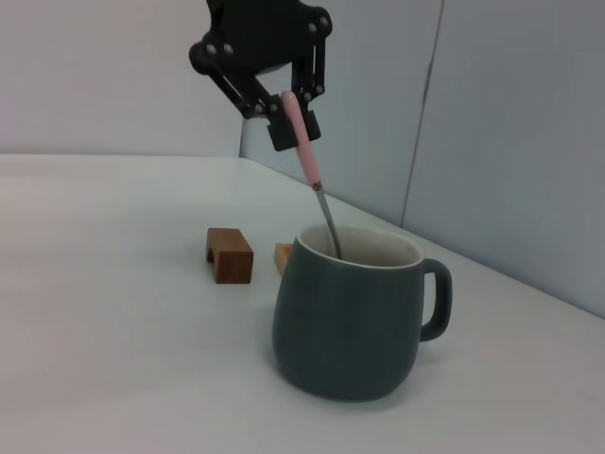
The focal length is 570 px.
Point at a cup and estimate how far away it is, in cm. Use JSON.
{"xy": [350, 330], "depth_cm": 32.3}
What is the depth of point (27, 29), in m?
0.771
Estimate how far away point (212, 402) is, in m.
0.322
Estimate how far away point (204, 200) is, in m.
0.717
